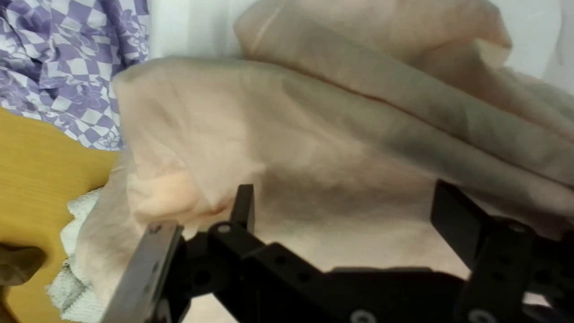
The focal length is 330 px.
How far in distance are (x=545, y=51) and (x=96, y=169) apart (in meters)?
0.427

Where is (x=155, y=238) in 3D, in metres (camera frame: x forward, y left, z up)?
(0.106, 0.042, -0.025)

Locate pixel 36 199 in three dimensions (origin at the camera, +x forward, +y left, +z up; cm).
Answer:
(40.6, 30.8, -4.7)

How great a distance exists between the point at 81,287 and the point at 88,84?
0.807ft

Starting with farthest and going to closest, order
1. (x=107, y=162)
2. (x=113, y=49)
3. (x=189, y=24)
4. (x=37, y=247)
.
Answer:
(x=37, y=247), (x=107, y=162), (x=113, y=49), (x=189, y=24)

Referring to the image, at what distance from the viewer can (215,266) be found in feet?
0.340

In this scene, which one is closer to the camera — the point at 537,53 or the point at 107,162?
the point at 537,53

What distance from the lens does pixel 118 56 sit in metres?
0.290

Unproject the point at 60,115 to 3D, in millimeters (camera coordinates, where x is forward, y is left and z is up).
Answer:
(348, 239, 48)

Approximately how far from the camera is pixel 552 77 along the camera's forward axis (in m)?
0.189

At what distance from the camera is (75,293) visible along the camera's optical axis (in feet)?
1.289

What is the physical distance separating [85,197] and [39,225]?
11.6 cm

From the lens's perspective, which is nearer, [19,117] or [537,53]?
[537,53]

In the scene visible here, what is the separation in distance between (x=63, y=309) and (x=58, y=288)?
49 millimetres

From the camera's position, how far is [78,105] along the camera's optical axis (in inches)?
12.95

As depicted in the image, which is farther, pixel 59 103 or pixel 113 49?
pixel 59 103

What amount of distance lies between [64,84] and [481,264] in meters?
0.366

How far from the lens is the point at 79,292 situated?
0.385 meters

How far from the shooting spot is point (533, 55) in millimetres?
182

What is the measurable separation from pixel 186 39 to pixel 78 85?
0.651ft

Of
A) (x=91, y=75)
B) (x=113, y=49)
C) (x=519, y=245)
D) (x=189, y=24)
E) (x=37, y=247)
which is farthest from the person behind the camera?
(x=37, y=247)

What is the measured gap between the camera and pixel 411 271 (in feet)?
0.301

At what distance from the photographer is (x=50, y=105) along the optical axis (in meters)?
0.325
